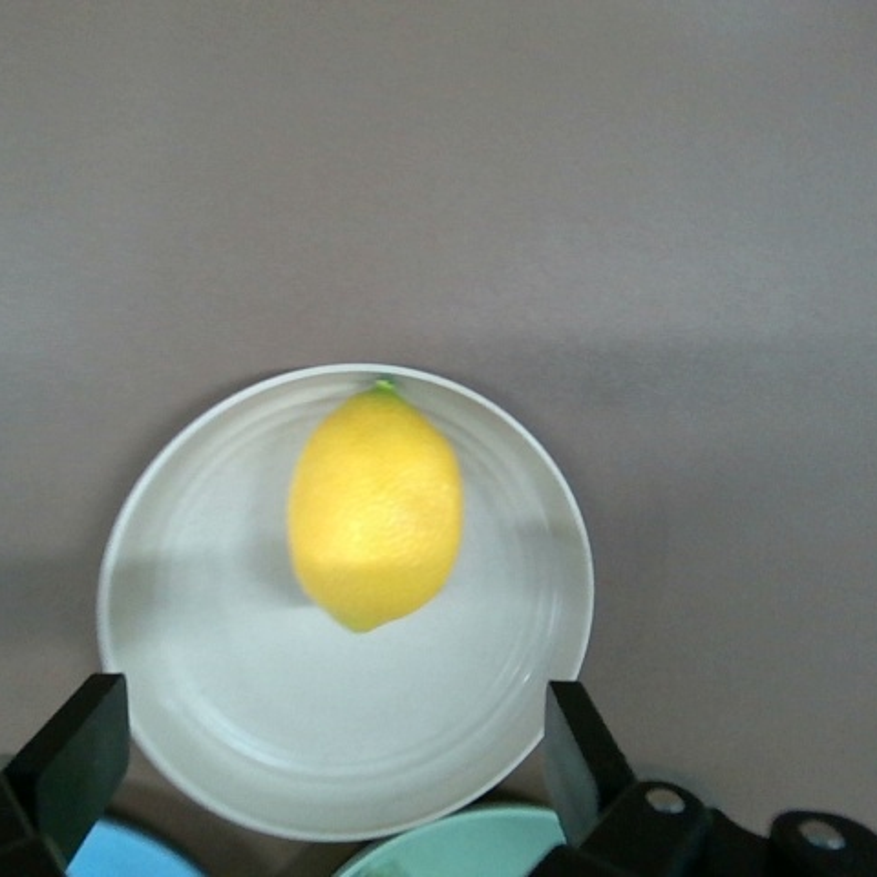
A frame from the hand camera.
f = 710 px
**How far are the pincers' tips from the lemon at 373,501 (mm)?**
82mm.

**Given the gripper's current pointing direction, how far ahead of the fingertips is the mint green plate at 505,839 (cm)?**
13.9cm.

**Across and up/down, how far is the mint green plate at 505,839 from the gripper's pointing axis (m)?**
0.065m right; 0.126m down.

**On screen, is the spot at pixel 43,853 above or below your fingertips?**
Below.

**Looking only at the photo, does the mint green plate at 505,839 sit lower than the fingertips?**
Yes.

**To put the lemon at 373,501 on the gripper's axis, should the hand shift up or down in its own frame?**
Up.

